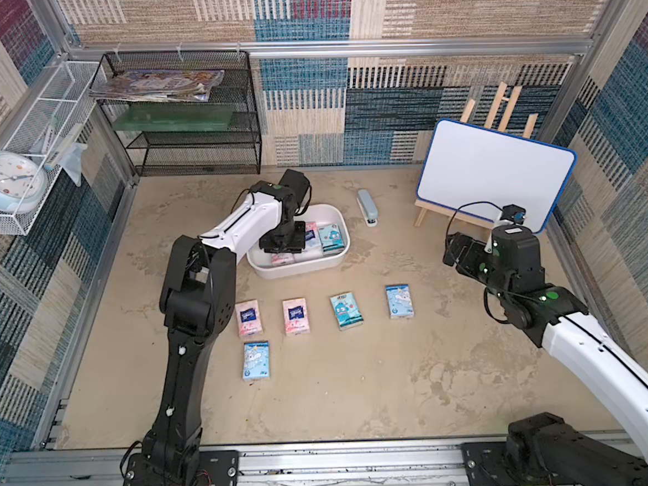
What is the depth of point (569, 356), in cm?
53.1
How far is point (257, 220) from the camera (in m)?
0.683
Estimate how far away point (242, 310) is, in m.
0.921
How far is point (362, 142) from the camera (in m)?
1.206
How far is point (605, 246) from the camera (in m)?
0.970
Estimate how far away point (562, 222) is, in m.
1.132
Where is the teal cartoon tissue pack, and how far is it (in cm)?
(347, 313), 91.6 cm
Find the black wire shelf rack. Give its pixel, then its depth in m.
(236, 151), 1.214 m
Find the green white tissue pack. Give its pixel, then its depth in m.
(331, 236), 1.042 m
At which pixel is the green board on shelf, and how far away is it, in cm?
(137, 116), 100.5 cm
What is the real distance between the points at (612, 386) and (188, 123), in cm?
87.5
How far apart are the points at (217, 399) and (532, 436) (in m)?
0.562
